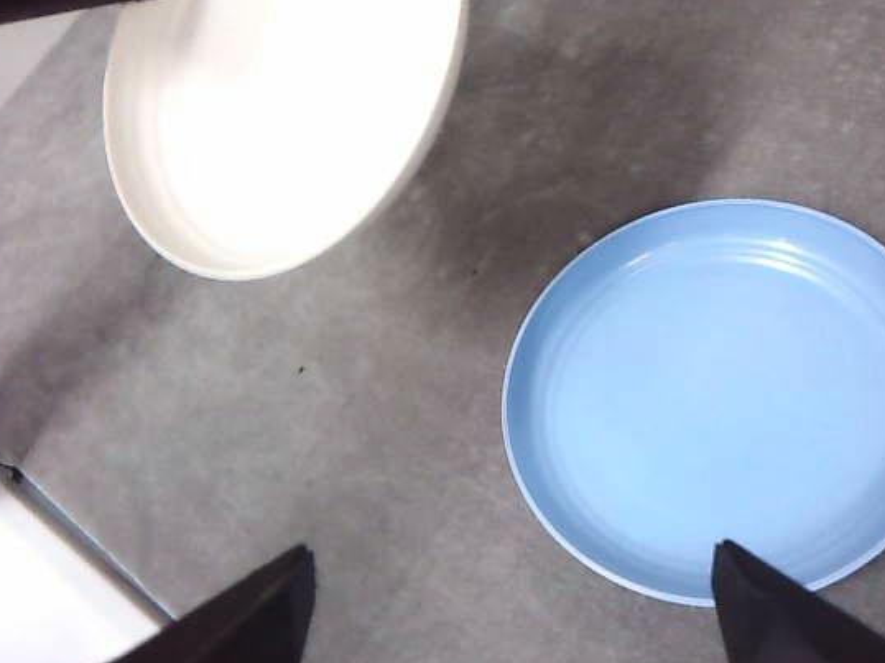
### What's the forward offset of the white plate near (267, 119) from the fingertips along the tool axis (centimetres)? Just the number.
24.6

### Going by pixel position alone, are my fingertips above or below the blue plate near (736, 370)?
below

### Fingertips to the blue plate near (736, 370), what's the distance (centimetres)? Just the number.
26.0

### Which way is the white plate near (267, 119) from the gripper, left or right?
left

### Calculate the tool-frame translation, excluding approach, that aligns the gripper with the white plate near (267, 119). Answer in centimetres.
left: 10.9 and up: 6.4

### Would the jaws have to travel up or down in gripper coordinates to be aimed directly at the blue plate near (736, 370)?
down

